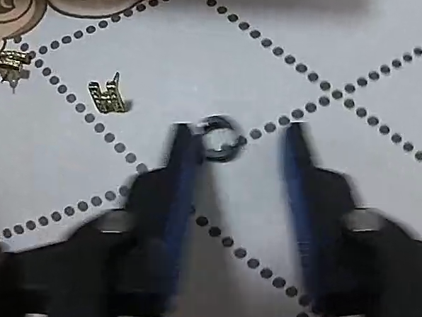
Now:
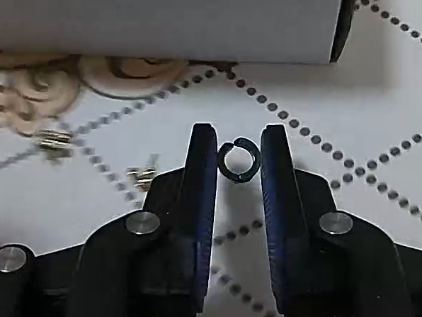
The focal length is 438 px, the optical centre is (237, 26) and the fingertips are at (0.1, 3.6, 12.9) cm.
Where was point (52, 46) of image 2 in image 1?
out of view
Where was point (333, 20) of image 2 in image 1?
out of view
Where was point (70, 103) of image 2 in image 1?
[32, 23]
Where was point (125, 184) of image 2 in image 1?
[86, 104]
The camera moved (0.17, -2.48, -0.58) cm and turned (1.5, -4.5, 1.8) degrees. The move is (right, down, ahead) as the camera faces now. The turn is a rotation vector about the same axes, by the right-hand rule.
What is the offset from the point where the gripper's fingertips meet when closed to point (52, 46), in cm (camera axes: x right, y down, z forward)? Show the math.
In image 1: out of view, so can't triangulate
Depth ≈ 16.4 cm
Right of the camera ≈ -7.4 cm
Down from the camera ≈ 0.8 cm
From the fingertips = (right, down, depth) - fingertips = (-7.4, 0.8, 16.4) - (0.1, 3.6, 12.9) = (-7.5, -2.8, 3.5) cm
Between the fingers? no
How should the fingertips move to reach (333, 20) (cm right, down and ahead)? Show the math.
In image 1: out of view, so can't triangulate
Depth ≈ 13.0 cm
Right of the camera = (x - centre x) · depth / focal length = (333 - 237) · 13.0 / 438 = 2.8 cm
Down from the camera = (y - centre y) · depth / focal length = (20 - 26) · 13.0 / 438 = -0.2 cm
From the fingertips = (right, down, depth) - fingertips = (2.8, -0.2, 13.0) - (0.1, 3.6, 12.9) = (2.7, -3.8, 0.1) cm
Between the fingers? no
